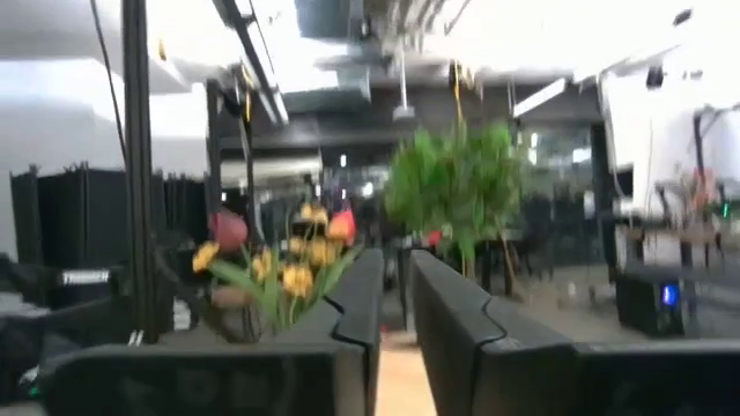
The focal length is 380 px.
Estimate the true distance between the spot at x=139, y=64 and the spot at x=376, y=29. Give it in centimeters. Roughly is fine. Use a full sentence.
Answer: Going straight from the spot at x=139, y=64 to the spot at x=376, y=29 covers 323 centimeters.
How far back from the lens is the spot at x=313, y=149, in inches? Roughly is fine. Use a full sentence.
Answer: Measured from the camera, the spot at x=313, y=149 is 181 inches away.
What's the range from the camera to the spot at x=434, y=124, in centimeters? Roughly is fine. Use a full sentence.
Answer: Looking through the camera, the spot at x=434, y=124 is about 474 centimeters away.
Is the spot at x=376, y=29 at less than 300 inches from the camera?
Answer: yes
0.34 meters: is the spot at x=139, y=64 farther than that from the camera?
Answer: yes
